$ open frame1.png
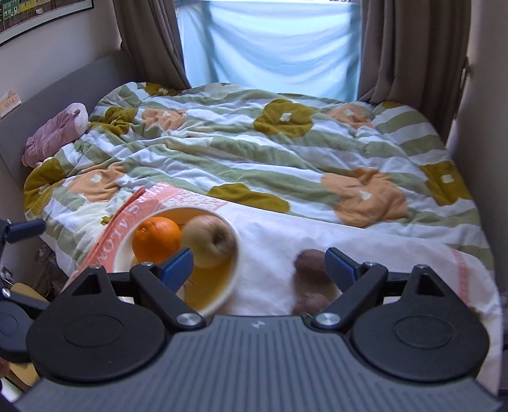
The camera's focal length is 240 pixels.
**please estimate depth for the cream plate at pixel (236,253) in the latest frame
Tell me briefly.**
Estimated at 31.6 centimetres.

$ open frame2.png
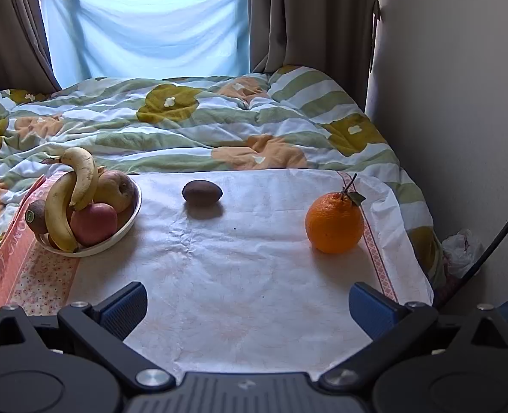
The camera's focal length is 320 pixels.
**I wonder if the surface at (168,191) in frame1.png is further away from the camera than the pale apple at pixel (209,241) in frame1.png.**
yes

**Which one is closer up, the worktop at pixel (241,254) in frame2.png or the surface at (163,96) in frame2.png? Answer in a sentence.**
The worktop at pixel (241,254) in frame2.png sits closer.

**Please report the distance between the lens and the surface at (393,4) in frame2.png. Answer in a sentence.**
The surface at (393,4) in frame2.png sits about 111.5 centimetres away.

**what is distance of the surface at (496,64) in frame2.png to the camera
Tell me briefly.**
64.0 centimetres, roughly.

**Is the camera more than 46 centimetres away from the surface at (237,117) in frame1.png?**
yes

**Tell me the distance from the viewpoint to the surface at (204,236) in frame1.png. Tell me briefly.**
29.4 centimetres from the camera.

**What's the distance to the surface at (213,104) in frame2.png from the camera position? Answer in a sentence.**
The camera is 110.4 centimetres from the surface at (213,104) in frame2.png.

